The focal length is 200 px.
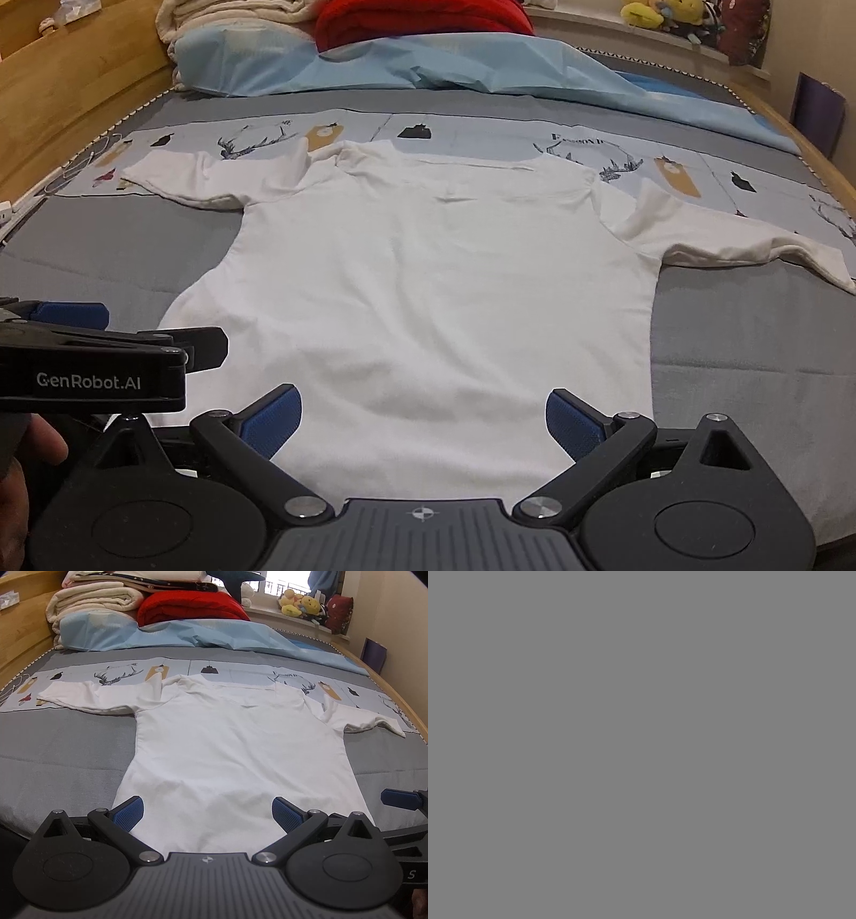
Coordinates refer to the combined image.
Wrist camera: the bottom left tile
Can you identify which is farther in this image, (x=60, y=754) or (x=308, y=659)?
(x=308, y=659)

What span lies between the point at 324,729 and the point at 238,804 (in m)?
0.324

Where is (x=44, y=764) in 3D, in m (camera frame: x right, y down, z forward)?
(-0.355, 0.029, 0.320)

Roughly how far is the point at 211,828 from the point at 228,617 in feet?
3.023

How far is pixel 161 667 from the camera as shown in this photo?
633 millimetres

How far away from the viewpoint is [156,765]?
33.5cm

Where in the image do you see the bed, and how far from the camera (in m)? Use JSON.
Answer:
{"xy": [66, 742], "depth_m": 0.368}

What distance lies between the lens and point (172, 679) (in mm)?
540

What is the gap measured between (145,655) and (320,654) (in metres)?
0.927

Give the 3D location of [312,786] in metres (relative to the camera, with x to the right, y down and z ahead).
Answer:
(0.188, 0.066, 0.328)

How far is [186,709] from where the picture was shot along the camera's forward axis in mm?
462

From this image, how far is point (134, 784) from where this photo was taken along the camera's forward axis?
28.6 centimetres

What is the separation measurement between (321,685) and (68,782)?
2.758ft

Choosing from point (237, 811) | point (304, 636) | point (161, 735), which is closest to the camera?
point (237, 811)

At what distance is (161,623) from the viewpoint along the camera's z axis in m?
0.806

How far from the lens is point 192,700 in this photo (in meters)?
0.492

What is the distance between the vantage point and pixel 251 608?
118.2 centimetres

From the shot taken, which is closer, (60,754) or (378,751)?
(60,754)
